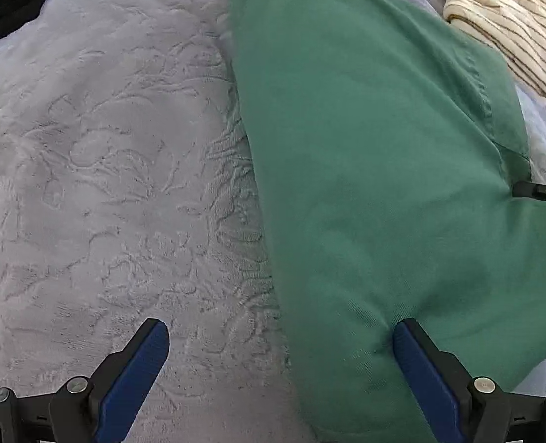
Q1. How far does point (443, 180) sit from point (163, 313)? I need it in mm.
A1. 168 mm.

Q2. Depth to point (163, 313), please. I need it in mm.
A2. 157 mm.

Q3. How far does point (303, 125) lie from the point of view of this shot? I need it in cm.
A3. 14.5 cm.

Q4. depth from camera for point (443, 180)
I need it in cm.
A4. 14.2 cm.

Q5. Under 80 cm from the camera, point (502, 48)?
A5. Yep.

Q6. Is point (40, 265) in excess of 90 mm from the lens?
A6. Yep.

